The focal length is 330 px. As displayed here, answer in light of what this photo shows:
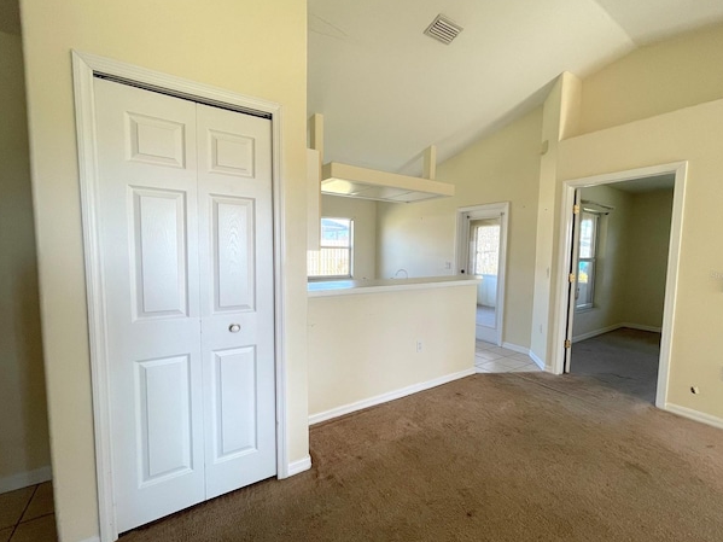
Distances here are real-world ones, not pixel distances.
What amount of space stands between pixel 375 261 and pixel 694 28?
207 inches

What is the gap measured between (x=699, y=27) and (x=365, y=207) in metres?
4.95

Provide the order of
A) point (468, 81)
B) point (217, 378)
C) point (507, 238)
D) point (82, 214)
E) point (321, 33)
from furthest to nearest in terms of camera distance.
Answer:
point (507, 238), point (468, 81), point (321, 33), point (217, 378), point (82, 214)

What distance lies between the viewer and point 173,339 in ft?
5.10

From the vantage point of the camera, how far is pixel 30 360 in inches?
70.7

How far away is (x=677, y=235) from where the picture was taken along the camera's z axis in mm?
2624

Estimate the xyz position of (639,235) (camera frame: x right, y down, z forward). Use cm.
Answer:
(481, -60, 552)

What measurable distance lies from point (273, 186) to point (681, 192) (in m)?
3.19

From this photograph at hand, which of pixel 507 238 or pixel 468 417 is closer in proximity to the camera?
pixel 468 417

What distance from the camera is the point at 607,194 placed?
16.4ft

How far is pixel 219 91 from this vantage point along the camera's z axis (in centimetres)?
156

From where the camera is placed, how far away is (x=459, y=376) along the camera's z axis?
340 cm

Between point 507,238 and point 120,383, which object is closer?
point 120,383

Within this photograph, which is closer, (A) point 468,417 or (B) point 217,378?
(B) point 217,378

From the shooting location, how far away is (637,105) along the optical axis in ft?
10.4

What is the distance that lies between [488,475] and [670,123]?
3130 mm

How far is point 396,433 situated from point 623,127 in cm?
335

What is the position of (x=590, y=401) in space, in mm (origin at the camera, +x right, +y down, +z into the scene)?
(2063, 1173, 2856)

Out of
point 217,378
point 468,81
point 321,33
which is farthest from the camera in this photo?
point 468,81

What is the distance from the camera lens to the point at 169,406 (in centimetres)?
157

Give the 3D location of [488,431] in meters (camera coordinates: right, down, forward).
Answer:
(0.95, 1.20, 2.38)

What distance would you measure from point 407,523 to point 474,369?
2301 millimetres

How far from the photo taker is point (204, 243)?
62.6 inches
